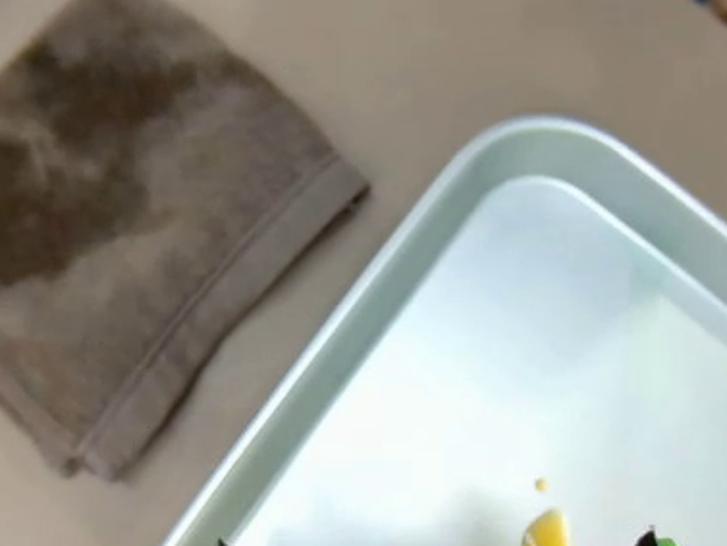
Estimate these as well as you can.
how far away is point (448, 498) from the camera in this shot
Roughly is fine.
25 cm
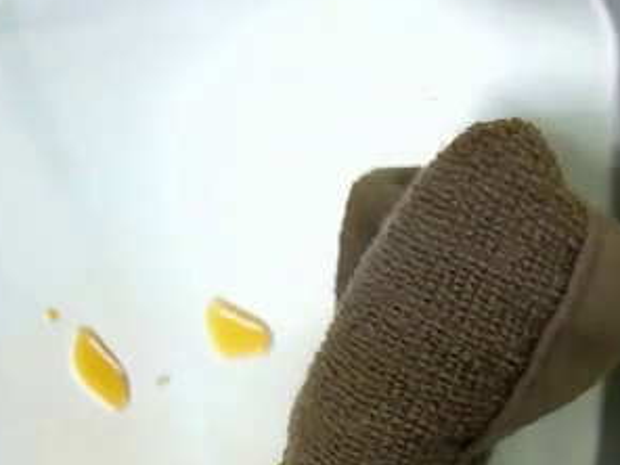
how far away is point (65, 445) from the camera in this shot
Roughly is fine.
28 cm
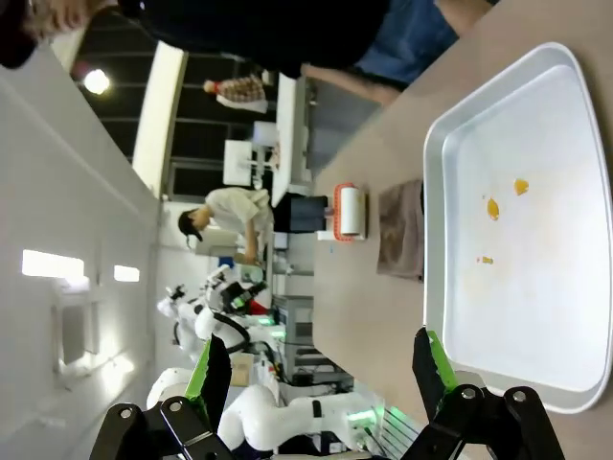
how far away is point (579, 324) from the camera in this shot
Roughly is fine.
26 cm
